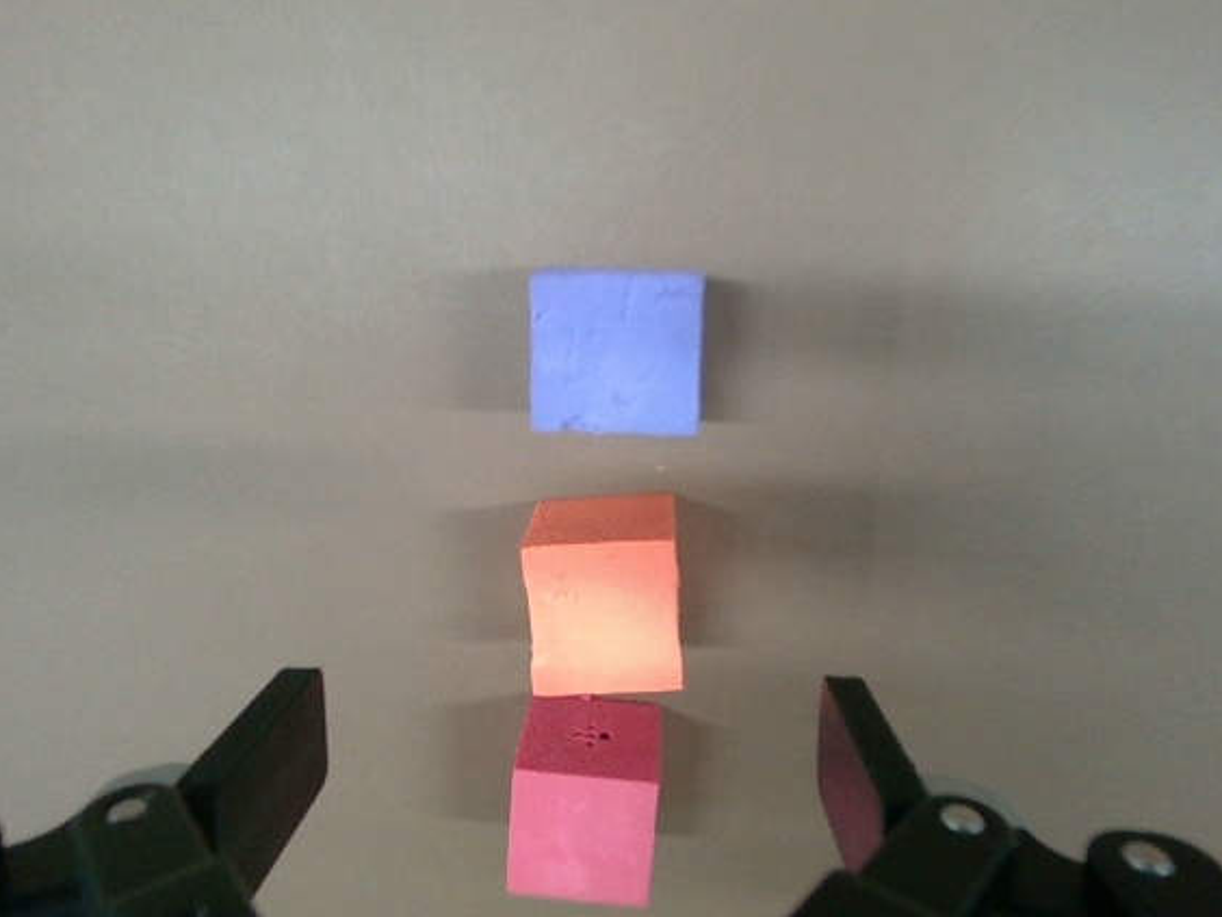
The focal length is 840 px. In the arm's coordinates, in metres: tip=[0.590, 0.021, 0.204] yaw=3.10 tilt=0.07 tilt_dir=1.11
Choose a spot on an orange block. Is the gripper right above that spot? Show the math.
Orange block: pixel (599, 553)
Going straight down, the gripper lands at: (616, 475)
Error right in the image ≈ -0.005 m
Error up in the image ≈ -0.018 m
Image right, in the arm's axes = (cos(yaw), sin(yaw)) = (cos(3.10), sin(3.10)) = (-0.999, 0.042)
Image up, in the arm's axes = (-sin(yaw), cos(yaw)) = (-0.042, -0.999)
Move = error right * image right + error up * image up = -0.005 * (-0.999, 0.042) + (-0.018) * (-0.042, -0.999) = (0.006, 0.018) m
Goal = tip + move = (0.590, 0.021) + (0.006, 0.018) = (0.596, 0.039) m
Length of the move = sqrt(0.006^2 + 0.018^2) = 0.019 m
Lined up (within 0.02 m)? 0.019 < 0.02, so yes
